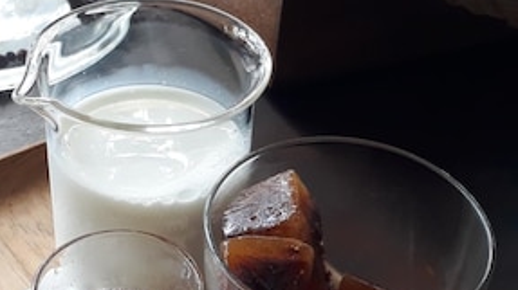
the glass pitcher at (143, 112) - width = 8 cm.
